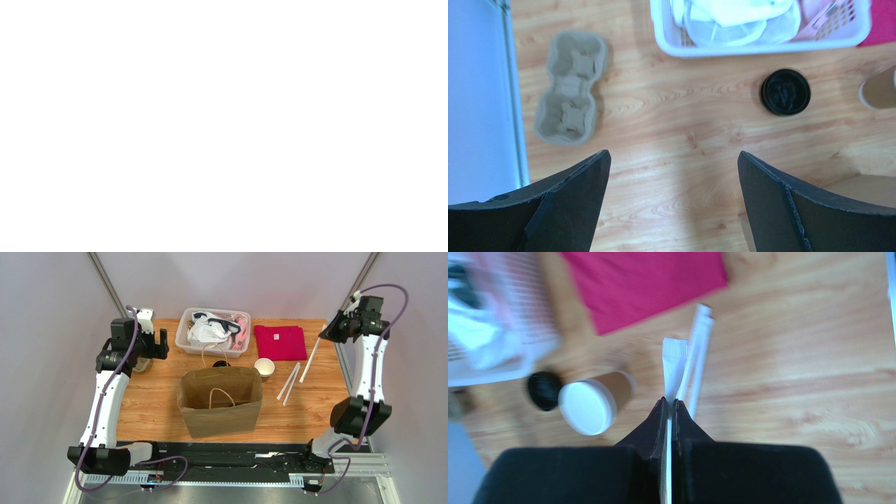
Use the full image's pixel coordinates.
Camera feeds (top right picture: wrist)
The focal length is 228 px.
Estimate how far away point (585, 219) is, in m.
0.11
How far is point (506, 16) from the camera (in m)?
0.50
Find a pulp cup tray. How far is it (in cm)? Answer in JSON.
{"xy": [571, 86], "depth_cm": 40.8}
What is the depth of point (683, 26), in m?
0.44
